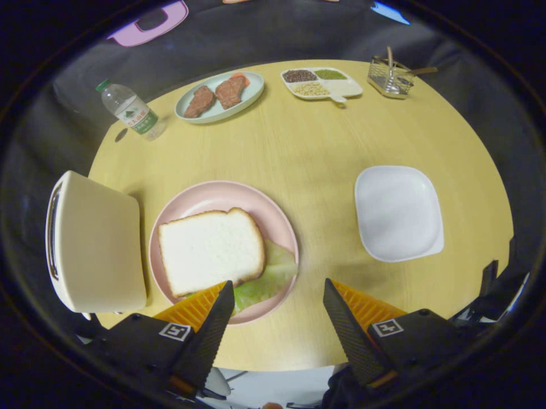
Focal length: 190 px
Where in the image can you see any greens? [271, 278]
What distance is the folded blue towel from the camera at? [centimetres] I can't find the folded blue towel in this picture.
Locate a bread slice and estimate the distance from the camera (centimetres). [211, 250], 20.1 centimetres
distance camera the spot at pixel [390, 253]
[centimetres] ~19.0 centimetres
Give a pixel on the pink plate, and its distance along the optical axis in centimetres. [208, 196], 24.3 centimetres
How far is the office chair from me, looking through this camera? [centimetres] This image doesn't seem to have an office chair in it.
